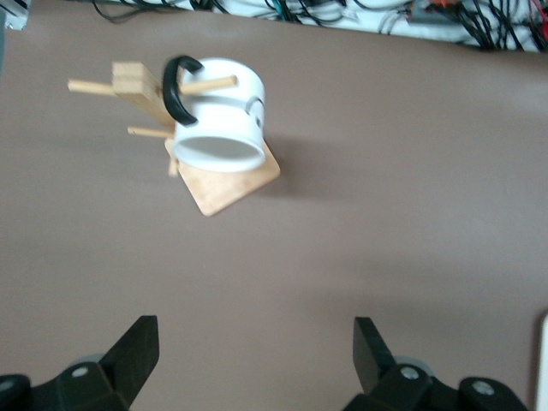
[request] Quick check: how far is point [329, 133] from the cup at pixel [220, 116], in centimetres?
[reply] Roughly 32.4 cm in a straight line.
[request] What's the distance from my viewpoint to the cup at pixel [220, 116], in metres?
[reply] 0.305 m from the camera.
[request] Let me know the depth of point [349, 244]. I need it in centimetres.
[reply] Roughly 58.1 cm.
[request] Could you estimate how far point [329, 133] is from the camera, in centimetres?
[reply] Point [329, 133] sits about 59.0 cm away.
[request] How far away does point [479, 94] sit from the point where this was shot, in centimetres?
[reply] Its depth is about 57.3 cm.
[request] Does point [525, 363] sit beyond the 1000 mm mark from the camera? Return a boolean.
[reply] False
